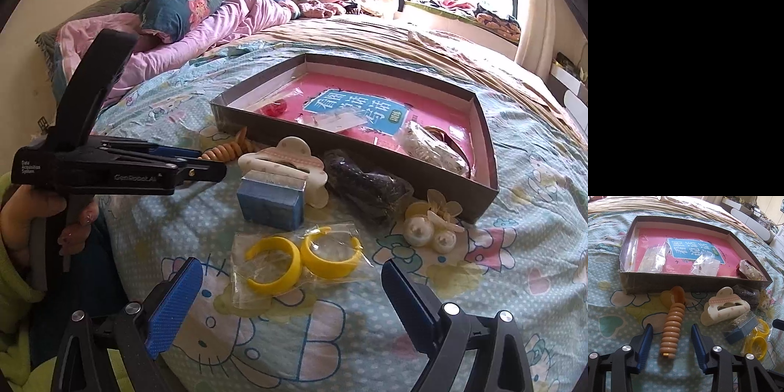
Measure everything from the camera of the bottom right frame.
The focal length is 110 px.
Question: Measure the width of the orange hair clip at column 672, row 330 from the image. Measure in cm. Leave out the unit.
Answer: 1.7

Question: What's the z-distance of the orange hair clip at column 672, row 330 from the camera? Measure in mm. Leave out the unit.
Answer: 112

